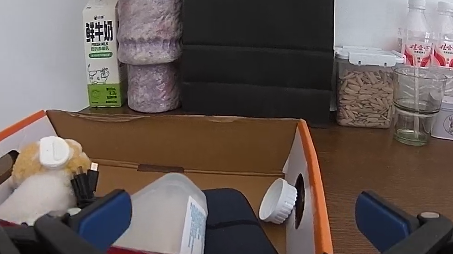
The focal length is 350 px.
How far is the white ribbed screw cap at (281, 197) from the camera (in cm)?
30.2
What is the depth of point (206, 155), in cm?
39.6
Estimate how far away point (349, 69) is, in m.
0.53
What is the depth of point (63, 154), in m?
0.25
